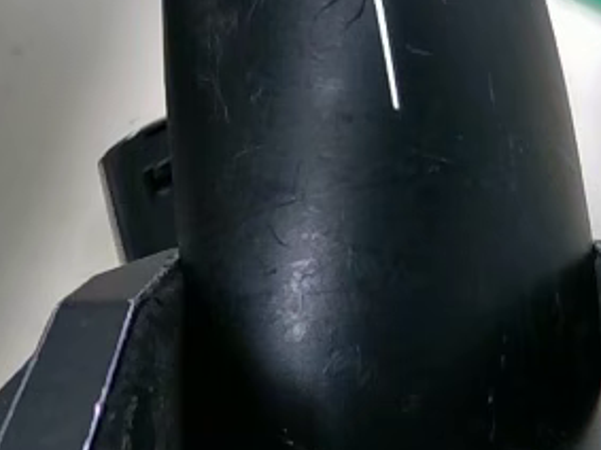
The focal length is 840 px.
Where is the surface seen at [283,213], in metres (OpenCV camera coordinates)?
(-0.002, -0.001, 0.091)

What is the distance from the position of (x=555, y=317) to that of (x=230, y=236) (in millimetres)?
37

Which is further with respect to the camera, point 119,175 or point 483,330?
point 119,175

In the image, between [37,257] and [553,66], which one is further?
[37,257]

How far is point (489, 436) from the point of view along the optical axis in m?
0.086

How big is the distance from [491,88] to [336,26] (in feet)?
0.065

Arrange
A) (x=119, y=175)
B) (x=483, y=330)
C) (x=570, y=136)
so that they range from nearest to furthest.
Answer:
(x=483, y=330) < (x=570, y=136) < (x=119, y=175)

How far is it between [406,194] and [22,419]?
0.150ft

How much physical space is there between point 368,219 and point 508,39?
32mm

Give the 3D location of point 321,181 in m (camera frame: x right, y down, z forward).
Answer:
(0.002, -0.005, 0.091)

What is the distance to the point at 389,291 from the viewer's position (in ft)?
0.283

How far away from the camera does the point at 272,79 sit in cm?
9.6

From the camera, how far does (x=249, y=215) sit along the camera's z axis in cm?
9.2

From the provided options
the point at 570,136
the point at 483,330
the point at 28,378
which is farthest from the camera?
the point at 570,136

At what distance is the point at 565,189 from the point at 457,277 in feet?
0.075

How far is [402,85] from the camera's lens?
0.094 meters

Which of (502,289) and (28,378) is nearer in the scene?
(28,378)

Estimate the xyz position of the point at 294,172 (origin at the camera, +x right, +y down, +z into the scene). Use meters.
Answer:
(-0.001, -0.006, 0.092)

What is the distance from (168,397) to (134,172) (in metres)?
0.083

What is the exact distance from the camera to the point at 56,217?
185 millimetres

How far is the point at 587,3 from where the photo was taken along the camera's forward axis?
0.231m

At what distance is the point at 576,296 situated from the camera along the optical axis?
9.4 cm

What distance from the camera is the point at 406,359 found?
3.33 inches
